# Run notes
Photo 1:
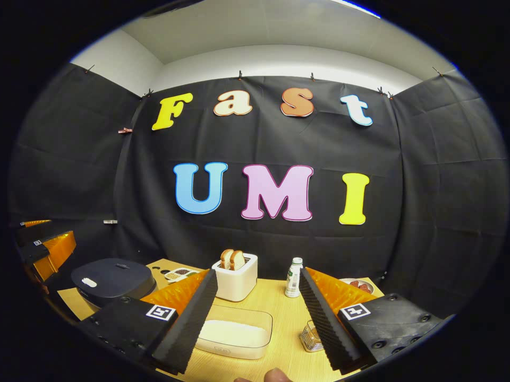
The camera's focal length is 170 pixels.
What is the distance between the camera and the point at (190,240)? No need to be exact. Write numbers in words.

eight hundred eighty-three millimetres

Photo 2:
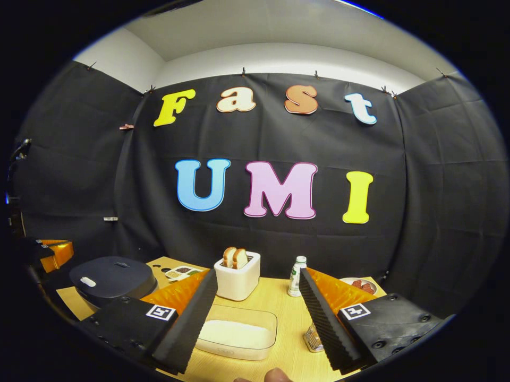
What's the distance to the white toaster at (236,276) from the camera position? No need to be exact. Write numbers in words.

five hundred eleven millimetres

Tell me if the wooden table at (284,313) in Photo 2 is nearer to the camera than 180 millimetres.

no

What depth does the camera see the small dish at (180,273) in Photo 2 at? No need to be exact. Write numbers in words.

six hundred sixty-two millimetres

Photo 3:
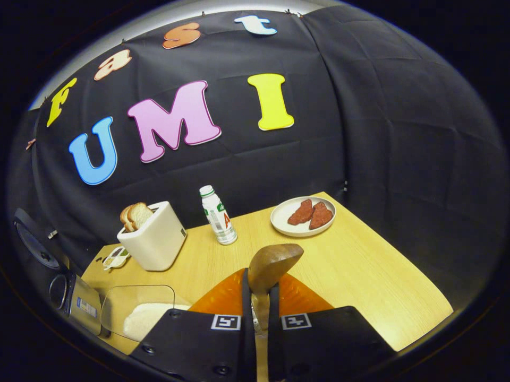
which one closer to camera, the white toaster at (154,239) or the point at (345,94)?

the white toaster at (154,239)

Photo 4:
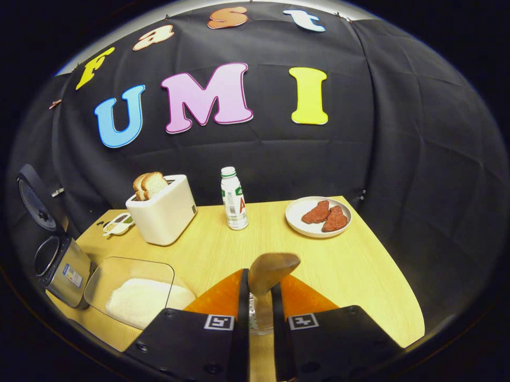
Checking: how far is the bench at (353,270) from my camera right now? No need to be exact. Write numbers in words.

two hundred eighty-eight millimetres

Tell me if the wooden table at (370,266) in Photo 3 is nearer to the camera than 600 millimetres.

yes

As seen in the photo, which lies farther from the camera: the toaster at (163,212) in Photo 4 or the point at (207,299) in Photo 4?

the toaster at (163,212) in Photo 4

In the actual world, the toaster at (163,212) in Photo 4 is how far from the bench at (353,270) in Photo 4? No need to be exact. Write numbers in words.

five hundred six millimetres

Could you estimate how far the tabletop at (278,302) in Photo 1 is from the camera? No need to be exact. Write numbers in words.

five hundred thirty millimetres

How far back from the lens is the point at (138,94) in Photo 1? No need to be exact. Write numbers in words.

nine hundred sixteen millimetres

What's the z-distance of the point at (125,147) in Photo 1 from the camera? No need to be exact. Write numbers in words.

eight hundred ninety-nine millimetres

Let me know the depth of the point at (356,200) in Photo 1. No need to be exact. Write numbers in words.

eight hundred twenty-five millimetres

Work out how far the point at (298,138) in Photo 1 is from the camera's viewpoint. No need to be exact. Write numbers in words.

eight hundred ninety-four millimetres

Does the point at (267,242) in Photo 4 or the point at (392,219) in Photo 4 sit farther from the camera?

the point at (392,219) in Photo 4

